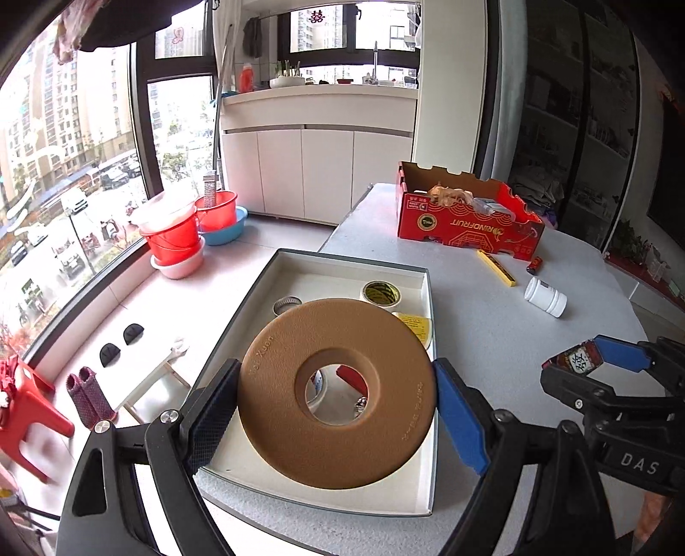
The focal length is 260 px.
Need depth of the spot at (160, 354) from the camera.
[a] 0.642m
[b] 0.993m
[a]
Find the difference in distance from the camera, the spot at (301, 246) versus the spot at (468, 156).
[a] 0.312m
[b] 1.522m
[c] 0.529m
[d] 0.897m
[c]
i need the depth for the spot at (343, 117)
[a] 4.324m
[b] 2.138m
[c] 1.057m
[c]
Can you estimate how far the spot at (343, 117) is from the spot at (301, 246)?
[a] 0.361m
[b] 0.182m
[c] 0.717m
[c]
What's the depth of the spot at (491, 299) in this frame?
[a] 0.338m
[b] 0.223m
[a]
